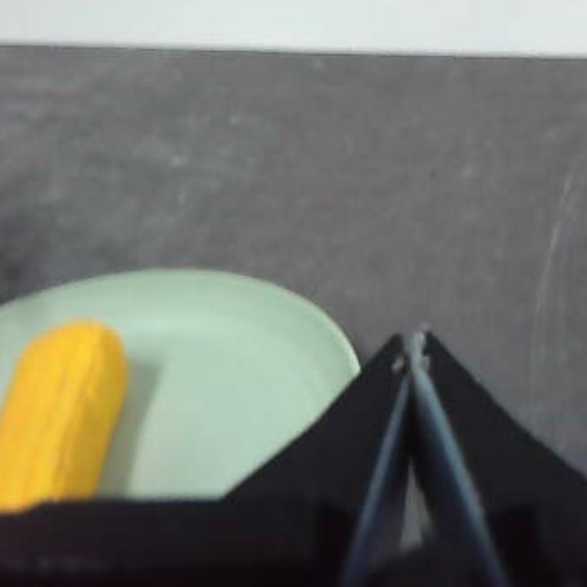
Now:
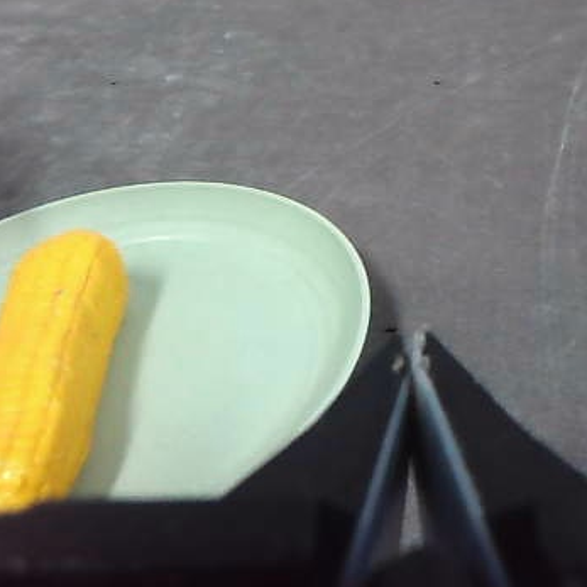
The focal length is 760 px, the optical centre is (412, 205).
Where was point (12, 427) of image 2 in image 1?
hidden
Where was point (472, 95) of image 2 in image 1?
[467, 189]
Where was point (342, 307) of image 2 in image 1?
hidden
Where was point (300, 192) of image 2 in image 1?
[298, 281]
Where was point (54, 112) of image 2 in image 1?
[62, 192]
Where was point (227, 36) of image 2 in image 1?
[233, 121]
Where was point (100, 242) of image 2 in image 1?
[103, 333]
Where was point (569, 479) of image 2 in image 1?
on the gripper
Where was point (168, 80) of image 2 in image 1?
[174, 163]
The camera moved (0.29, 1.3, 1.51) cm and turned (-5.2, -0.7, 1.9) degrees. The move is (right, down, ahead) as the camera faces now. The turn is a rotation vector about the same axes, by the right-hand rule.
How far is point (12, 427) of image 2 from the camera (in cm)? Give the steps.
Same point in image 1: hidden, so can't triangulate
Depth ~ 23.3 cm
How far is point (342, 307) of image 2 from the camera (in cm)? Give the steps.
Same point in image 1: hidden, so can't triangulate
Depth ~ 30.8 cm
